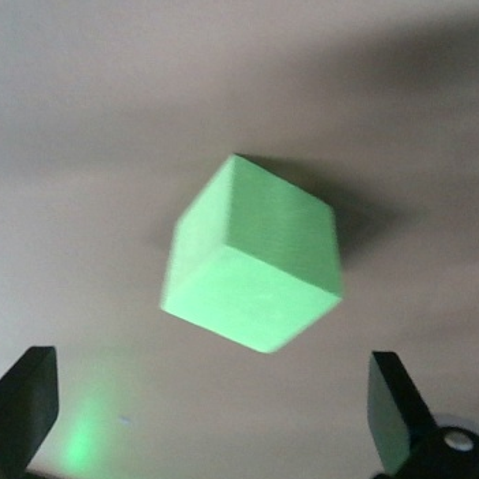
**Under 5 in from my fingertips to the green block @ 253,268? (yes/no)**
Yes

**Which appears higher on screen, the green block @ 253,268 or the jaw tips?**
The green block @ 253,268

